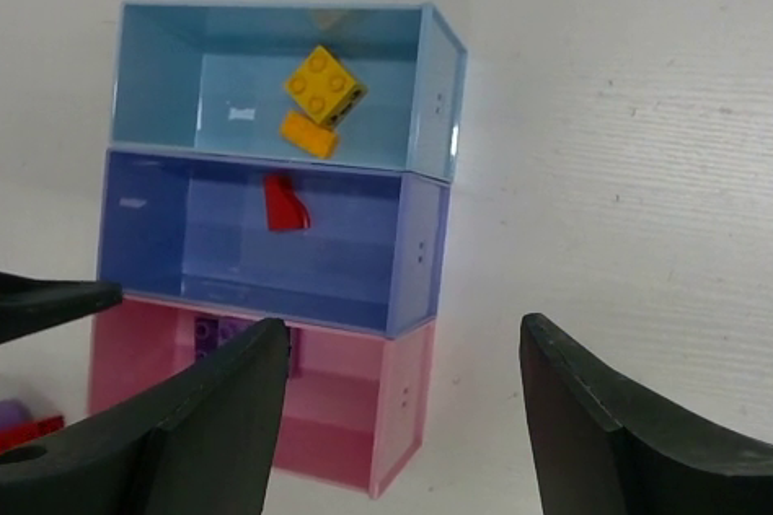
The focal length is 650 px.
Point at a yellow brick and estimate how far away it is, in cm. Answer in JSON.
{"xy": [322, 87], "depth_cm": 34.7}
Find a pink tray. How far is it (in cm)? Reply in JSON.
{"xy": [359, 387], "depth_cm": 36.6}
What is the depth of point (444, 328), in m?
0.355
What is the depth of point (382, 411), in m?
0.285
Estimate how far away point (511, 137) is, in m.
0.342
